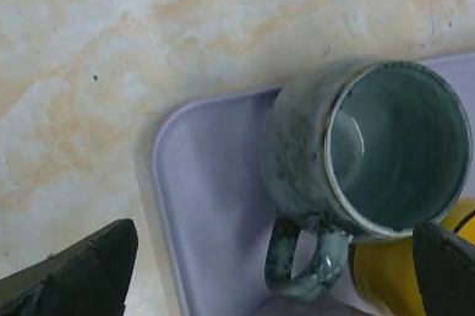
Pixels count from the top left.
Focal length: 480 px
> Is the grey-green cup on the gripper's right or left side?
Right, as far as I can tell.
> How much does the wrist need to advance for the fingertips to be even with the grey-green cup?
114 millimeters forward.
